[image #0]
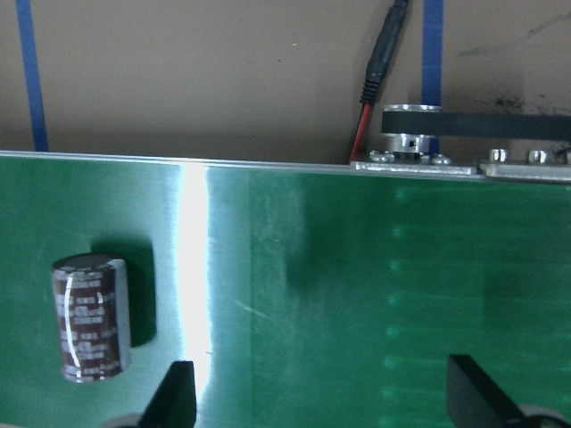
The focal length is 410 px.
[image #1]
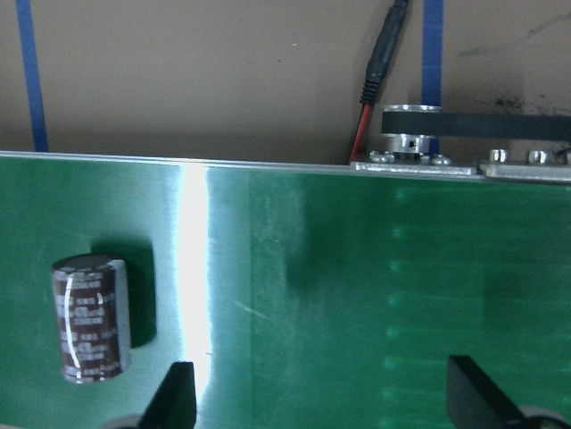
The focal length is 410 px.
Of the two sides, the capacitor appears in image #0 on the left.
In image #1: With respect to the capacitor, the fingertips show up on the right side of the frame.
